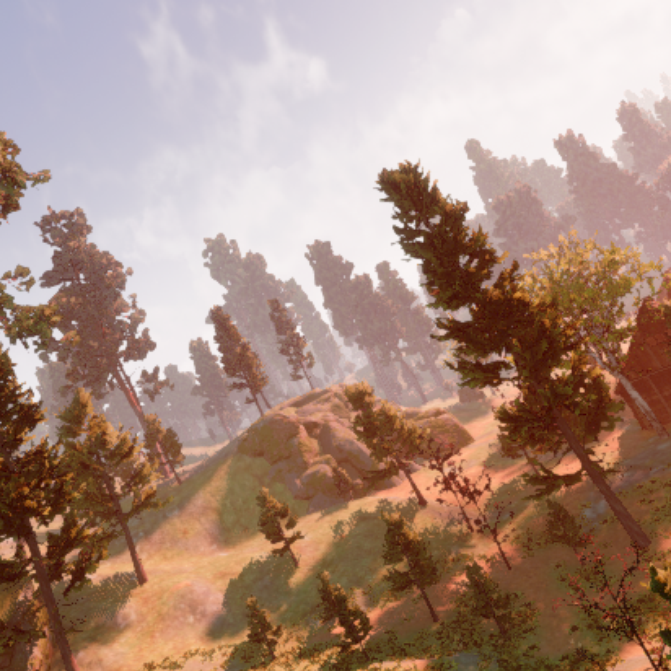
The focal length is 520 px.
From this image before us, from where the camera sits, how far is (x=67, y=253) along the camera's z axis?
234 feet

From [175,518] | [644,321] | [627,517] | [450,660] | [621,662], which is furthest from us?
[175,518]

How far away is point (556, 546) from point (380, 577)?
1161cm

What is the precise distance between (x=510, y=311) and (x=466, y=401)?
5313 cm

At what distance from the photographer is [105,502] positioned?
4115 centimetres

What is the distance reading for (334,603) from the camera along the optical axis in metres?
32.9

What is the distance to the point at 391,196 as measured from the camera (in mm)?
32211

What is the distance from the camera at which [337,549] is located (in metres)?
41.7

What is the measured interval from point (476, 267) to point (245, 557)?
30.0m

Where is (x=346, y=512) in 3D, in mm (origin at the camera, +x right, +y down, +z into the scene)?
(733, 15496, 47599)

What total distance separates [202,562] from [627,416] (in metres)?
38.7

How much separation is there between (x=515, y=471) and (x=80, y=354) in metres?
53.6

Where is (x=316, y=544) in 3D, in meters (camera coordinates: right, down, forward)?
(-1.71, 16.78, 43.46)

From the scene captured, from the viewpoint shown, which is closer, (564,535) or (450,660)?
(450,660)

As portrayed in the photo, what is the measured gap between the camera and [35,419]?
33969 millimetres

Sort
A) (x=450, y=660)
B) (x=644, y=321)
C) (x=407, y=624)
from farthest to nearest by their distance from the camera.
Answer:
1. (x=644, y=321)
2. (x=407, y=624)
3. (x=450, y=660)

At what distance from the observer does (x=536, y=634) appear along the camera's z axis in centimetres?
2660

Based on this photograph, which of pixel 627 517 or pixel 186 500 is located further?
pixel 186 500

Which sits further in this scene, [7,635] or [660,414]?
[660,414]

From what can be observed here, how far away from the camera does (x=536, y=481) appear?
29.4 meters

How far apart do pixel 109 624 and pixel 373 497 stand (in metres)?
24.4

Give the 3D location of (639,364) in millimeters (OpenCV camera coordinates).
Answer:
(22707, 1964, 41286)

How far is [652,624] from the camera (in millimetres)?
23914
